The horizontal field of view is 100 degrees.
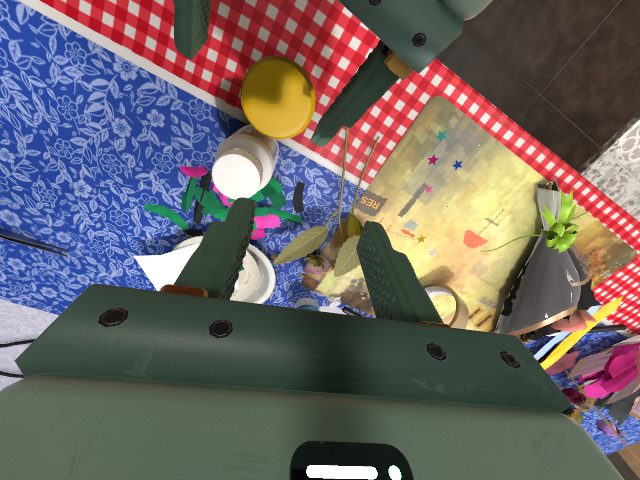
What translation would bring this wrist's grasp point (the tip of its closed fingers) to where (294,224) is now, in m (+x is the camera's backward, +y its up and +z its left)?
(-0.197, 0.012, 0.027)

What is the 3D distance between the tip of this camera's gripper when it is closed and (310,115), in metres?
0.126

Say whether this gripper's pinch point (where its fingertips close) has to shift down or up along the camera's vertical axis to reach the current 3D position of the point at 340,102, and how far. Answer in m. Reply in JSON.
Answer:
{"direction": "up", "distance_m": 0.068}

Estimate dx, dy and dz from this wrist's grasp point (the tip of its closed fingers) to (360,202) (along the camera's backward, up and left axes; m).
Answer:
(-0.183, 0.039, -0.057)

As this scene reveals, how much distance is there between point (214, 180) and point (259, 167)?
3.7 centimetres

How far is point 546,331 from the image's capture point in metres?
0.393

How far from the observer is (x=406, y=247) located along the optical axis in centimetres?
37.4

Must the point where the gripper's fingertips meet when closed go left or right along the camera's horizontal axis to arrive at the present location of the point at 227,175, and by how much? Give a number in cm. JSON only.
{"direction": "left", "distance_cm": 6.6}

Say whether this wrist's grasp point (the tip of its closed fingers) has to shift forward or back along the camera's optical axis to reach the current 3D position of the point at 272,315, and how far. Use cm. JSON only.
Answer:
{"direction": "back", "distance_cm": 9.0}

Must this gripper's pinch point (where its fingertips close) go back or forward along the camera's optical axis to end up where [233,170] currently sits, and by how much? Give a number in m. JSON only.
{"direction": "forward", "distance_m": 0.055}

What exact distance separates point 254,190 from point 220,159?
34mm

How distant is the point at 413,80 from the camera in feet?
0.886

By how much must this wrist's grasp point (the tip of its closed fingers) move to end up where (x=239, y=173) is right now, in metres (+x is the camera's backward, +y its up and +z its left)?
(-0.057, 0.044, 0.057)

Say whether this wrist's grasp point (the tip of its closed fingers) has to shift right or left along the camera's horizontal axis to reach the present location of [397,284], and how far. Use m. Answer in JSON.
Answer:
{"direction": "right", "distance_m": 0.037}

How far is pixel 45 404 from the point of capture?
3.9cm

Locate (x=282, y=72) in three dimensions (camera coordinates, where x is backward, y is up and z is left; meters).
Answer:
(-0.204, 0.128, 0.029)

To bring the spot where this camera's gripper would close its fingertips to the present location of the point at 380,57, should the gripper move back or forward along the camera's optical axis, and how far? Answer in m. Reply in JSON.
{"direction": "back", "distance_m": 0.034}

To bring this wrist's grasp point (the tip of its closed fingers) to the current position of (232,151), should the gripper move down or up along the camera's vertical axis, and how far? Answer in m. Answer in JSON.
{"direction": "up", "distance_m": 0.060}

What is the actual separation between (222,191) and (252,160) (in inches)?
1.40

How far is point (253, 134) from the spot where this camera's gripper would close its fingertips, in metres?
0.134
